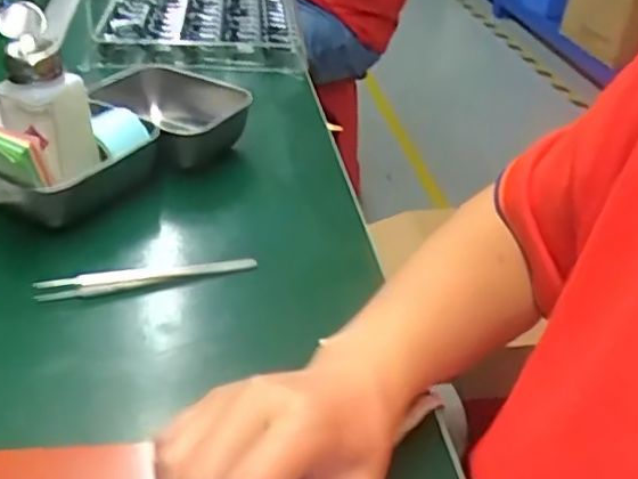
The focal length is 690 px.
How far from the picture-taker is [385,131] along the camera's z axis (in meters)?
1.846

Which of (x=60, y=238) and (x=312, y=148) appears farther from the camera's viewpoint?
(x=312, y=148)

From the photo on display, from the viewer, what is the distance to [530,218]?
1.318 feet

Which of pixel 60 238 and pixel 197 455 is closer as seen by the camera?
pixel 197 455

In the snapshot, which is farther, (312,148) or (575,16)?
(575,16)

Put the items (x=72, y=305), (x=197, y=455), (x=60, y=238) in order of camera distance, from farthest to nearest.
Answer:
(x=60, y=238) > (x=72, y=305) > (x=197, y=455)

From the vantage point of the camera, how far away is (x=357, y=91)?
172.7 centimetres

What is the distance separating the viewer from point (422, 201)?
1950 mm

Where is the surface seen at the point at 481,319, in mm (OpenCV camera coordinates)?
(87, 44, 395)

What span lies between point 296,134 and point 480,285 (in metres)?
0.313

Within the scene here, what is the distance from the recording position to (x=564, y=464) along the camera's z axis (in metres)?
0.266

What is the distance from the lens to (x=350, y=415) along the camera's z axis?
0.946 feet

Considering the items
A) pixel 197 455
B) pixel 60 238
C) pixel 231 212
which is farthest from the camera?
pixel 231 212

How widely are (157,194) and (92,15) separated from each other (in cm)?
49.1

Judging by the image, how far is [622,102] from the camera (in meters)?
0.322

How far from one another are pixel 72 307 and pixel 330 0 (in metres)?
1.208

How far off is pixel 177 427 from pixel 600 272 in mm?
182

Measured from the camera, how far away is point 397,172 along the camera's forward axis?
6.285 feet

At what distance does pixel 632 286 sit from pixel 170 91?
0.487 metres

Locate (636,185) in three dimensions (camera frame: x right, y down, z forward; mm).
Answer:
(121, -21, 288)

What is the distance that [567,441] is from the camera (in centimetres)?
27.1

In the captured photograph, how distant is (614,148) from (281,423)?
18.6 centimetres

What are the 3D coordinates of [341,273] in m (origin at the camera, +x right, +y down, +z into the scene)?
(0.015, 0.024, 0.502)
